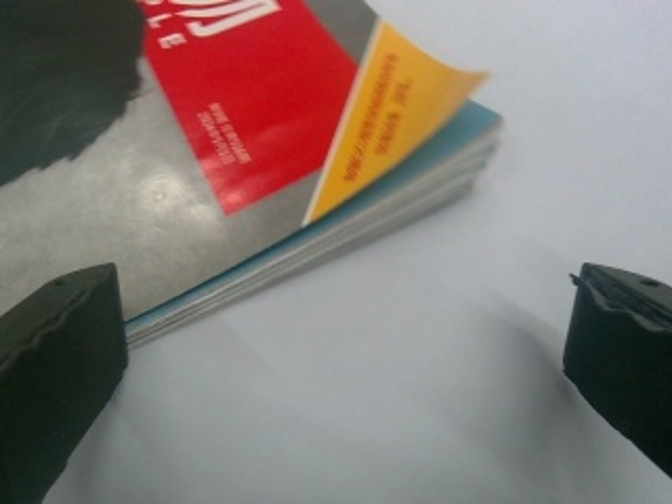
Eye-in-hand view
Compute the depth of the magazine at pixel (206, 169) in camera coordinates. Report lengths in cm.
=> The camera is 11.4 centimeters from the magazine at pixel (206, 169).
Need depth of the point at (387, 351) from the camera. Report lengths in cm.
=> 10.0 centimeters from the camera.
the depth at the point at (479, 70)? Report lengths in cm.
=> The camera is 13.7 centimeters from the point at (479, 70).
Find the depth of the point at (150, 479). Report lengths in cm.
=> 8.3 centimeters.
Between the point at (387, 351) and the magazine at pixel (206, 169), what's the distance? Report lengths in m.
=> Roughly 0.063 meters in a straight line.
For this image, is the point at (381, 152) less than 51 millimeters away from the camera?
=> No
